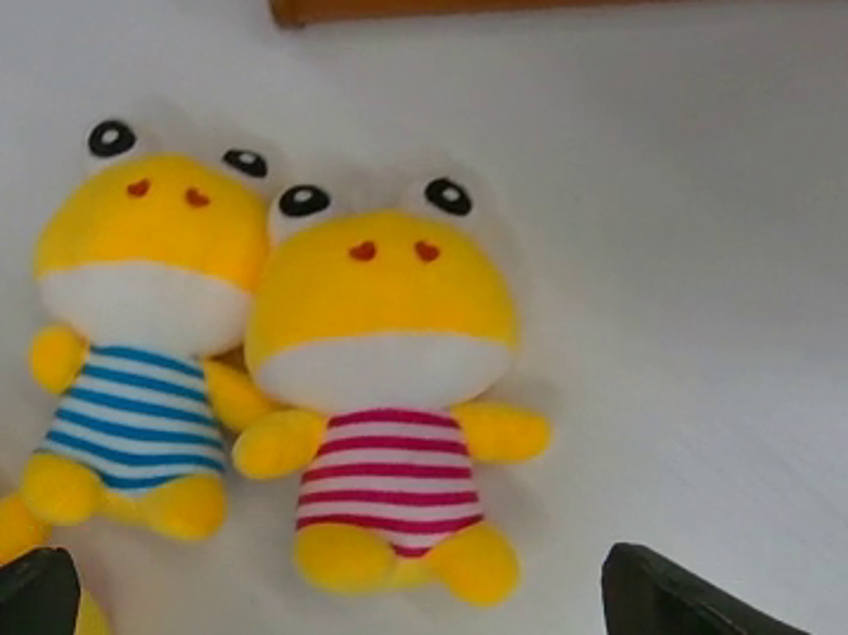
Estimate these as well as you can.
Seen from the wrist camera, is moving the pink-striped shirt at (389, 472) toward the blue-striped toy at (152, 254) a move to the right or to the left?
Left
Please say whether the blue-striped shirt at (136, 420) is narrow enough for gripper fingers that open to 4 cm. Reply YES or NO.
NO
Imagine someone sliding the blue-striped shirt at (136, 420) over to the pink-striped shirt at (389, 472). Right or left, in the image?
Right
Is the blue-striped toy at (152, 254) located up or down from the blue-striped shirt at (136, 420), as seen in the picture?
Up
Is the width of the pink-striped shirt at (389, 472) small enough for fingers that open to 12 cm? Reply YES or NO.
YES
